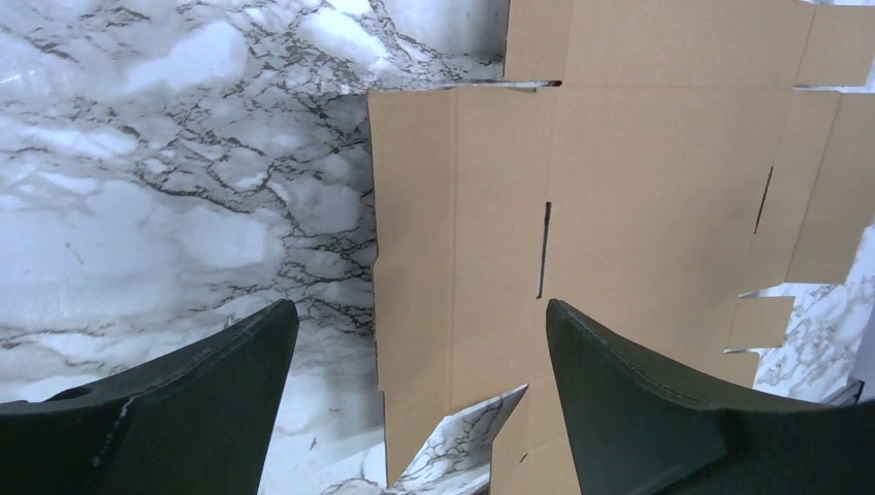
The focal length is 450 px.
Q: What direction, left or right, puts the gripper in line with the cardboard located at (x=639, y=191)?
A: Right
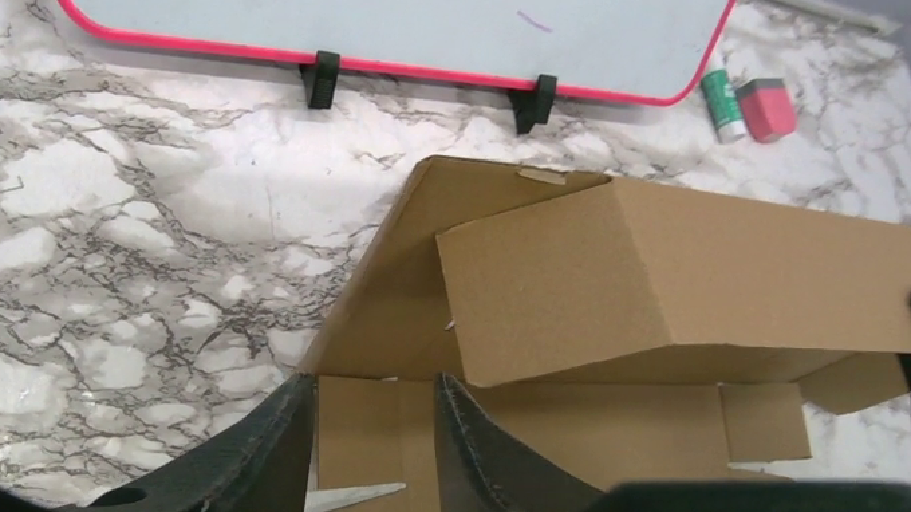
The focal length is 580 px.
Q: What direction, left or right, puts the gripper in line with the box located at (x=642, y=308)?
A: Right
